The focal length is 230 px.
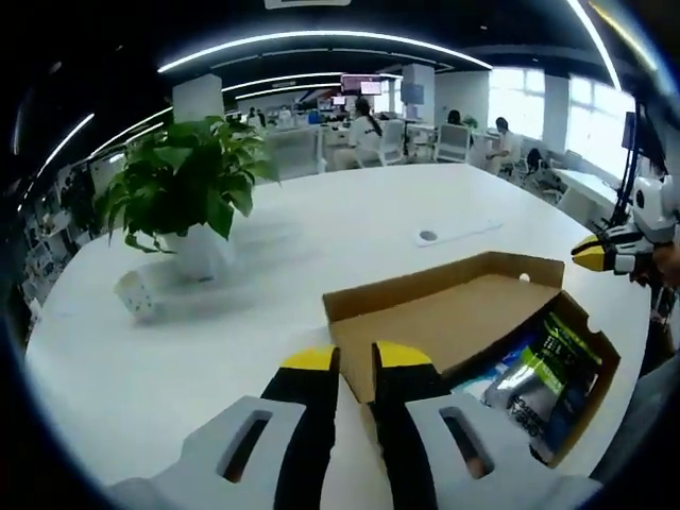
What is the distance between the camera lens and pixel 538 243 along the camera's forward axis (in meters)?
0.44

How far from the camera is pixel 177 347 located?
254 millimetres

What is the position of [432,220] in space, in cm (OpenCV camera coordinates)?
(21.2, -6.5, 54.6)

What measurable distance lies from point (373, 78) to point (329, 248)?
3462 millimetres

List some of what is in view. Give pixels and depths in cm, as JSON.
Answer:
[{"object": "lid", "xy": [447, 319], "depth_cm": 23.8}, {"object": "potted plant", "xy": [186, 197], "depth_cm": 26.3}, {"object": "white table", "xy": [319, 223], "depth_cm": 55.3}]

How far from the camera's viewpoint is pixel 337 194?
709 mm

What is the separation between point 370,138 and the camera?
2.36 m

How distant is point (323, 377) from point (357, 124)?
2.71m

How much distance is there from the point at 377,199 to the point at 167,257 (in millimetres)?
632

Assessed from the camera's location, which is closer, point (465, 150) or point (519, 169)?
point (465, 150)

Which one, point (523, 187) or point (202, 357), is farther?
point (523, 187)

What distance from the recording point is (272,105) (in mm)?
5453

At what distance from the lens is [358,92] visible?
281.8cm

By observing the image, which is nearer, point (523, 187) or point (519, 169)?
point (523, 187)

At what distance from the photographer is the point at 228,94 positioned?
4565 millimetres

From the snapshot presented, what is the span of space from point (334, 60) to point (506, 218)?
6320 mm

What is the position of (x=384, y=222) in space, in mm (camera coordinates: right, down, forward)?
(83, -57, 542)

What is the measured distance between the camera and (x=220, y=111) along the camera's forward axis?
407.9 cm
